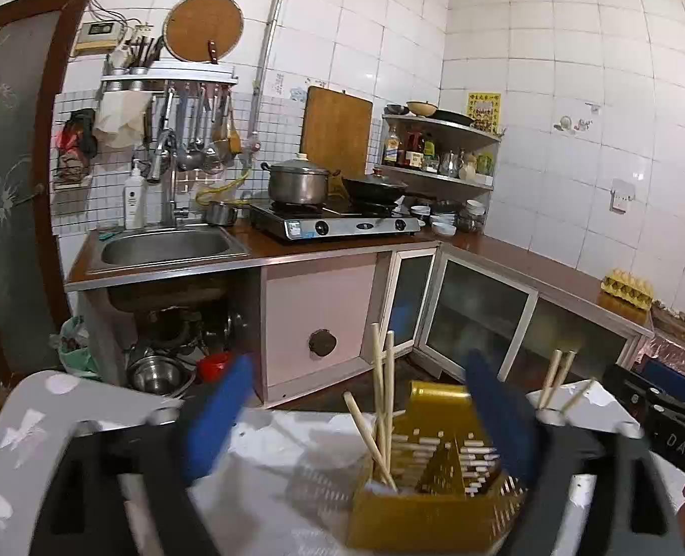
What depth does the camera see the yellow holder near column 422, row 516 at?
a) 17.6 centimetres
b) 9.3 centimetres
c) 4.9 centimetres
a)
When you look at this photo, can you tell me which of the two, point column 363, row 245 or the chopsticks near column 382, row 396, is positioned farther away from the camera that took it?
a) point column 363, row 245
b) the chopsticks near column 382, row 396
a)
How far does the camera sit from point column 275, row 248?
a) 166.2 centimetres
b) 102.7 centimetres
b)
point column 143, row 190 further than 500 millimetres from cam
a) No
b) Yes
b)
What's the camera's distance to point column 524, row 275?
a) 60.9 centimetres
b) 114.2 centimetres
b)
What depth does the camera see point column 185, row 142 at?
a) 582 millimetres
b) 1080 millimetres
b)
